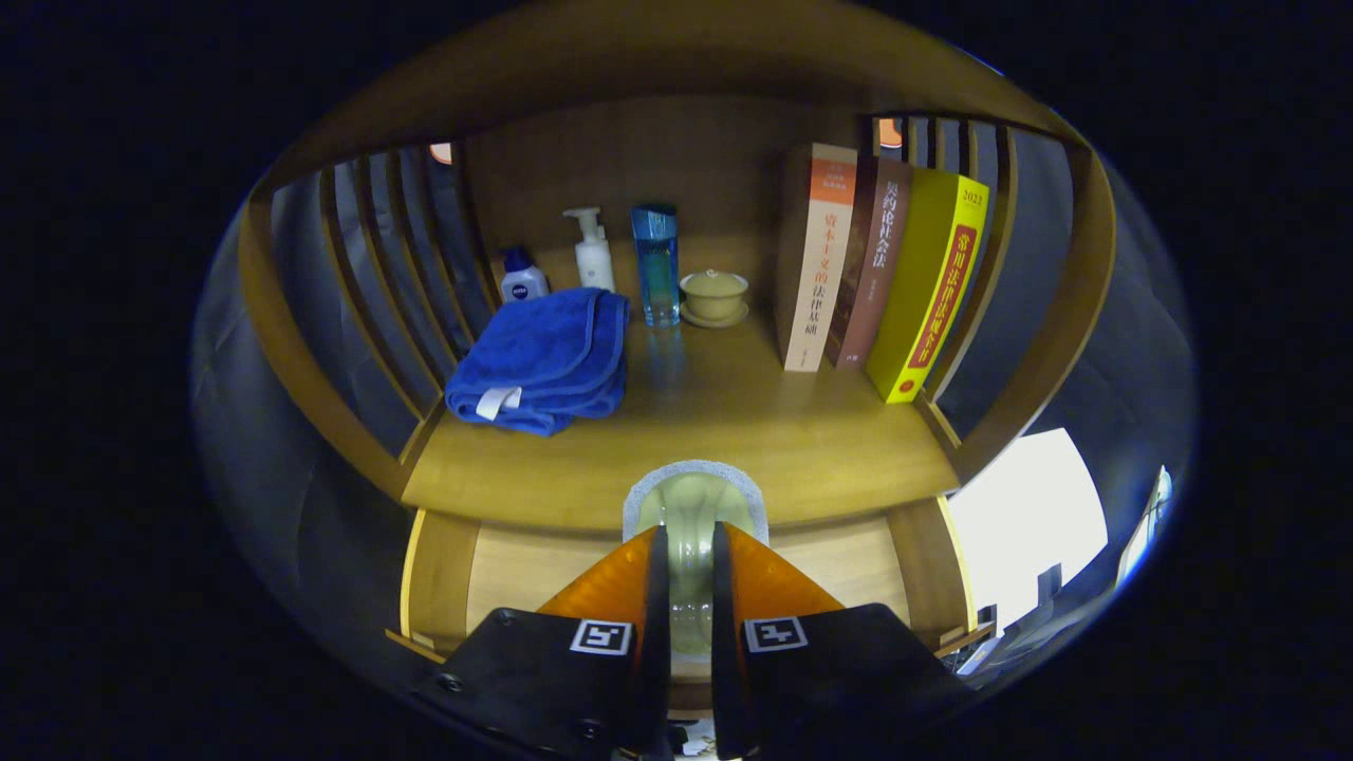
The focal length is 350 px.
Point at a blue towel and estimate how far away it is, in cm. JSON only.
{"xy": [547, 350], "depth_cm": 31.3}
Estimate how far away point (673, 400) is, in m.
0.35
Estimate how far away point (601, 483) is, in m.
0.28
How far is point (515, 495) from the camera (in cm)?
26.7
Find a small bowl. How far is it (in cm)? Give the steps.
Position in the image: (711, 286)
Edges: (681, 289), (742, 302)
Apparent span = sqrt((742 - 681)^2 + (302 - 289)^2) = 62 px
Actual span: about 7.9 cm
Depth = focal length * actual span / apparent span = 350 * 7.9 / 62 = 44.6 cm
